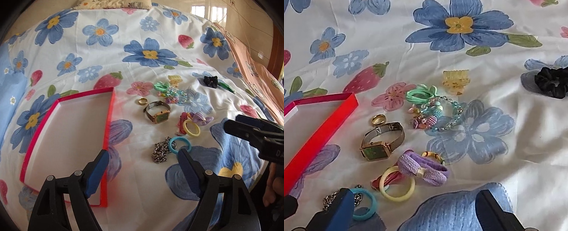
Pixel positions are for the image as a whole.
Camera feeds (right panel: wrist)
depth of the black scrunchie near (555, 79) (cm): 26.4
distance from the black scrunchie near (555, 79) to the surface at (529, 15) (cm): 33.0
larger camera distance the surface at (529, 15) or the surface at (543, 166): surface at (529, 15)
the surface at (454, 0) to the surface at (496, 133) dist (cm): 46.2
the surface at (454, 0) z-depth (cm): 53.2
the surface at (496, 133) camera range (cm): 23.6
